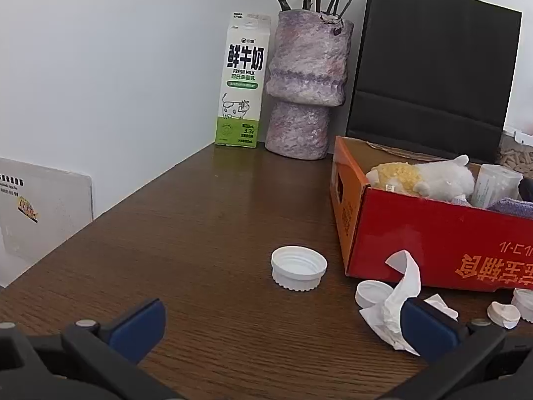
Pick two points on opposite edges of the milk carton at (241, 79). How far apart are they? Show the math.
Physical size ≈ 7.1 cm
Edge pixels: (222, 77), (264, 82)
Size in pixels = √((264 − 222)² + (82 − 77)²) = 42 px
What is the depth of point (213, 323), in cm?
21.8
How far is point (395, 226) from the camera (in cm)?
25.2
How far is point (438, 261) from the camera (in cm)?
26.0
